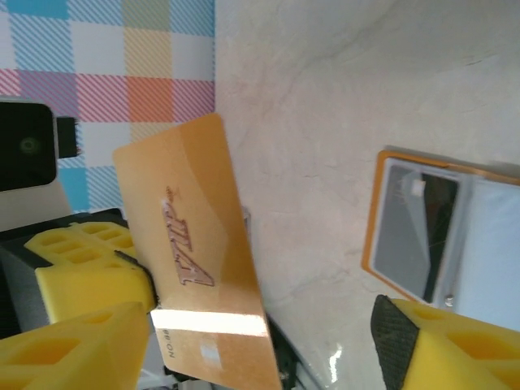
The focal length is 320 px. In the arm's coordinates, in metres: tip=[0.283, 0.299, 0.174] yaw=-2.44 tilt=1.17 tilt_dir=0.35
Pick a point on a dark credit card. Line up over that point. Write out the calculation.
Dark credit card: pixel (439, 216)
Going straight down, the gripper lands at: (261, 316)
Offset right in the picture ≈ -0.055 m (measured parallel to the ground, though from here the point appears right of the landing spot)
Offset up in the picture ≈ 0.006 m
Picture right, in the arm's axes = (cos(yaw), sin(yaw)) = (cos(-2.44), sin(-2.44)) = (-0.764, -0.645)
Picture up, in the arm's axes = (-sin(yaw), cos(yaw)) = (0.645, -0.764)
Move = offset right · picture right + offset up · picture up = -0.055 · (-0.764, -0.645) + 0.006 · (0.645, -0.764) = (0.046, 0.031) m
Target = tip + move = (0.283, 0.299) + (0.046, 0.031) = (0.329, 0.330) m
Length of the move = √(0.046² + 0.031²) = 0.055 m
Lined up to begin with (within 0.02 m)? 0.055 ≥ 0.02, so no
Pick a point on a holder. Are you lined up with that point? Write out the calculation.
Holder: pixel (382, 244)
Going straight down, the gripper lands at: (261, 316)
Offset right in the picture ≈ -0.102 m (measured parallel to the ground, though from here the point appears right of the landing spot)
Offset up in the picture ≈ -0.025 m (measured parallel to the ground, though from here the point appears above the landing spot)
Picture right, in the arm's axes = (cos(yaw), sin(yaw)) = (cos(-2.44), sin(-2.44)) = (-0.764, -0.645)
Picture up, in the arm's axes = (-sin(yaw), cos(yaw)) = (0.645, -0.764)
Move = offset right · picture right + offset up · picture up = -0.102 · (-0.764, -0.645) + (-0.025) · (0.645, -0.764) = (0.062, 0.085) m
Target = tip + move = (0.283, 0.299) + (0.062, 0.085) = (0.345, 0.384) m
Length of the move = √(0.062² + 0.085²) = 0.105 m
Lined up (within 0.02 m)? 0.105 ≥ 0.02, so no
